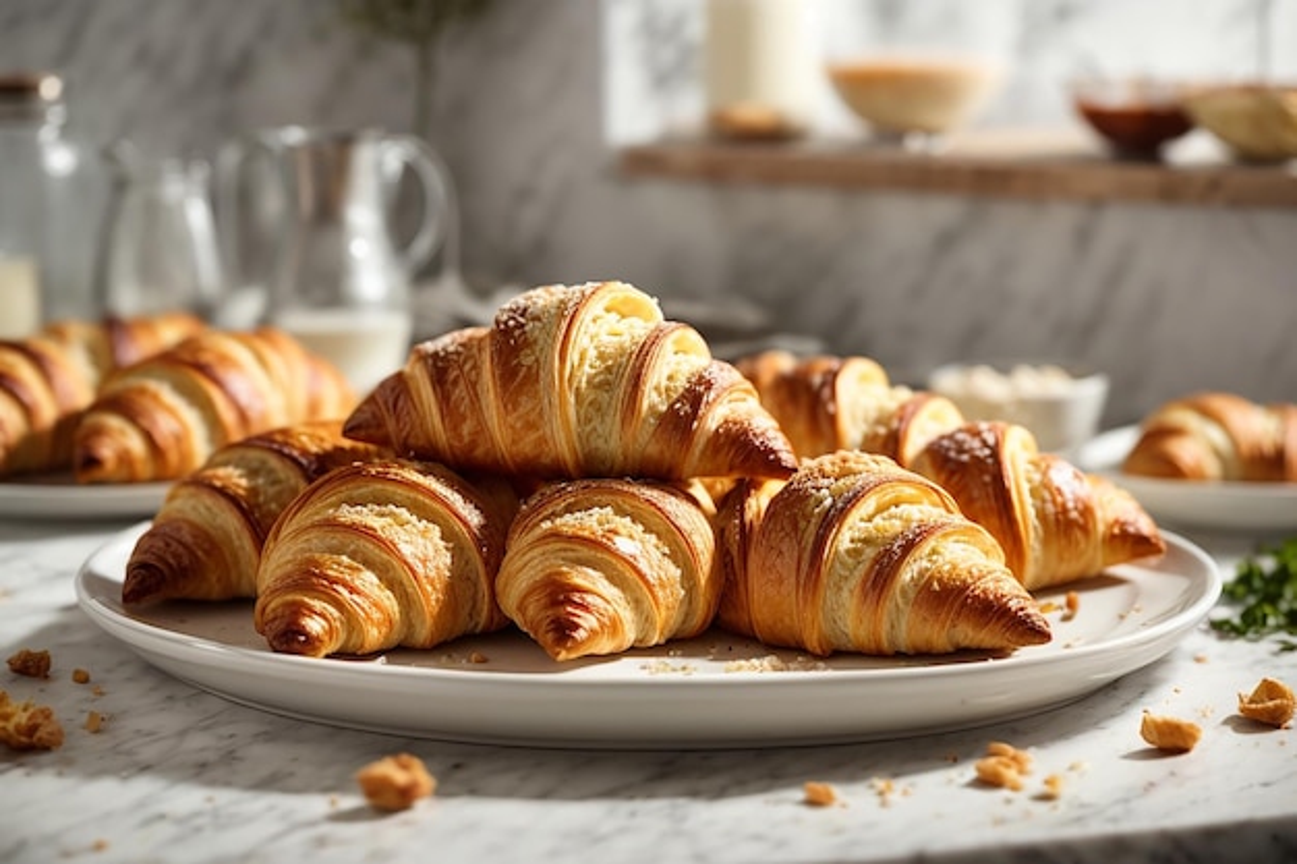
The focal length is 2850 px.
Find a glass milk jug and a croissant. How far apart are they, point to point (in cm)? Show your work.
Glass milk jug: at (338, 239), depth ~ 163.5 cm
Croissant: at (577, 394), depth ~ 102.9 cm
Difference across the image ~ 18.0 cm
Depth difference = 163.5 - 102.9 = 60.6 cm
Distance = sqrt(difference across the image**2 + depth difference**2) = sqrt(18.0**2 + 60.6**2) = 63.2 cm
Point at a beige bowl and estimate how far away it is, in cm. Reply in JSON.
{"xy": [1028, 398], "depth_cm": 141.4}
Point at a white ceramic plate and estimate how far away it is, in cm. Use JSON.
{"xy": [666, 676], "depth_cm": 95.2}
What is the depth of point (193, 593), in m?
1.071
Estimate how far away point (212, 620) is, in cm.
106.3
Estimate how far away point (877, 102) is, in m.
1.761
